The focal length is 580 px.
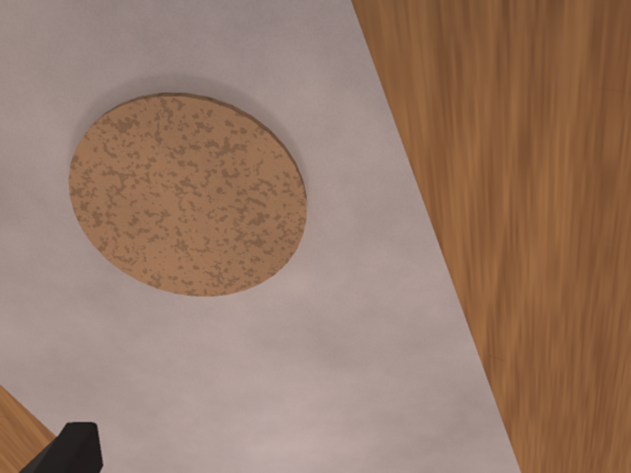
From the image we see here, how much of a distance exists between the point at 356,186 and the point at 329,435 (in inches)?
6.94

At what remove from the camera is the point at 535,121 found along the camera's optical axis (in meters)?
0.232

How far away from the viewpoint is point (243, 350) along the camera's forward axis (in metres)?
0.313

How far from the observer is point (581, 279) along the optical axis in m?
0.278

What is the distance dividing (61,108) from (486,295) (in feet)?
0.686

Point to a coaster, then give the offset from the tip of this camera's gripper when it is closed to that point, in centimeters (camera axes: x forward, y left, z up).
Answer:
[188,194], offset (14.9, 6.6, 5.4)

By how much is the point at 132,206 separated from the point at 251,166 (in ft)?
0.190

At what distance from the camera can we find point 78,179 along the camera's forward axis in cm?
24.8

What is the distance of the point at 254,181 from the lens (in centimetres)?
24.6

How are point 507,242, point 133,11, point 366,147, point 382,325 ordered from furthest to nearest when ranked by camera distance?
point 382,325 → point 507,242 → point 366,147 → point 133,11

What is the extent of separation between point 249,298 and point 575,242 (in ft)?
0.512

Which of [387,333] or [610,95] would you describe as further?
[387,333]

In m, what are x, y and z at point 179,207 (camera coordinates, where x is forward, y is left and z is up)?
(0.255, 0.059, 0.013)

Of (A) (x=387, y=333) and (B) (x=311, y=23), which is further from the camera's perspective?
(A) (x=387, y=333)

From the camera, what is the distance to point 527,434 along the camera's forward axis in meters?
0.349

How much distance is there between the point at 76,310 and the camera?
299 mm

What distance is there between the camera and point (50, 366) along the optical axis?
32.4cm

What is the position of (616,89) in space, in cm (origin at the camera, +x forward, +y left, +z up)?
(22.3, -11.5, 5.6)
